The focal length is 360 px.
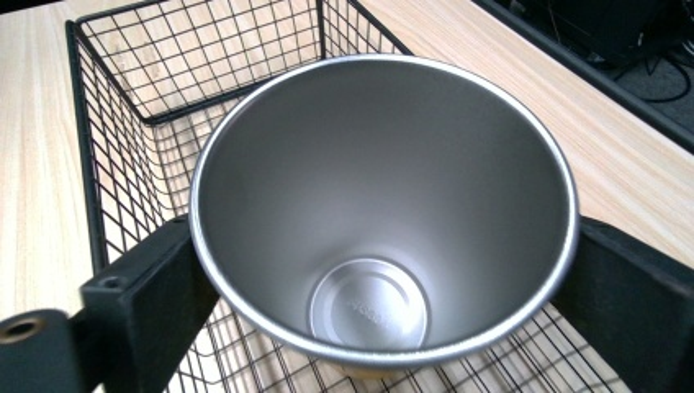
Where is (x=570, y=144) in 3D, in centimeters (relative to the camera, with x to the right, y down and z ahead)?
(14.9, -3.4, 23.6)

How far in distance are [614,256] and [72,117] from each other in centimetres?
33.1

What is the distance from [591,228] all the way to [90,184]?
0.151m

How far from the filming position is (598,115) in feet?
0.822

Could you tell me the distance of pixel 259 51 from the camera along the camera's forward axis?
0.304 m

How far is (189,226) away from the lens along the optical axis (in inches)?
2.83

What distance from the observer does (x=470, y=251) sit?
9.7 centimetres

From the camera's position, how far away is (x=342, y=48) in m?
0.302

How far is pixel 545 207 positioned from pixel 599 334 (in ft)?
0.089

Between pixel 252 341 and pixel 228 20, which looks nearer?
pixel 252 341

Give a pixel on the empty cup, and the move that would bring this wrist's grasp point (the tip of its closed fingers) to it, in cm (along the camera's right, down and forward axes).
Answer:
[383,203], offset (0.3, -0.4, -0.2)

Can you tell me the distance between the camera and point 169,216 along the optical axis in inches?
8.33

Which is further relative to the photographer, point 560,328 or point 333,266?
point 560,328

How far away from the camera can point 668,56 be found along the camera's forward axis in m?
1.335

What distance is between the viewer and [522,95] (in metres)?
0.264

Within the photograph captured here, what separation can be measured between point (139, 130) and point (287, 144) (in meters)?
0.212

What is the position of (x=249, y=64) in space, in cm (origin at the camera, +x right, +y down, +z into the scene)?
(-7.2, -9.8, 26.5)

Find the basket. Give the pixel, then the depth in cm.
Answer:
(81, 81), 16.0 cm

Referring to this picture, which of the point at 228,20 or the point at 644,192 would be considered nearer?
the point at 644,192
